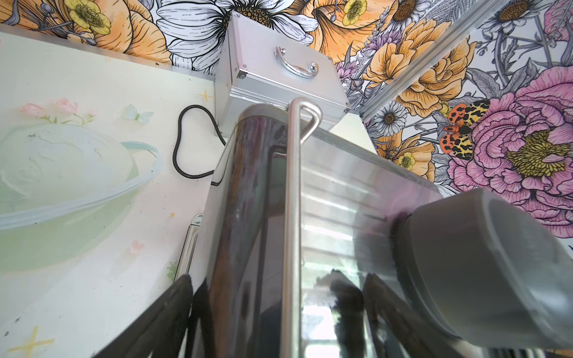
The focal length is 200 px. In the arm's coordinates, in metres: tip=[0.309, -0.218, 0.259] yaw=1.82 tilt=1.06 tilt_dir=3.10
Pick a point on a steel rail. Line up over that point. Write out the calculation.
Steel rail: at (292, 216)
Spot straight below the gripper: (200, 293)
Error right in the picture: about -0.010 m (as if seen from straight overhead; perspective puts the point's pixel right of the landing spot)
Error up in the picture: about 0.023 m
Picture right, in the arm's axes = (cos(yaw), sin(yaw)) = (cos(1.82), sin(1.82)) = (-0.247, 0.969)
Picture up, in the arm's axes = (-sin(yaw), cos(yaw)) = (-0.969, -0.247)
Move = error right * picture right + error up * picture up = -0.010 * (-0.247, 0.969) + 0.023 * (-0.969, -0.247) = (-0.020, -0.015) m
Goal = tip + move = (0.309, -0.218) + (-0.020, -0.015) = (0.289, -0.233) m
Distance to move = sqrt((-0.020)^2 + (-0.015)^2) = 0.025 m
Lined up already (within 0.02 m)? 0.025 >= 0.02, so no
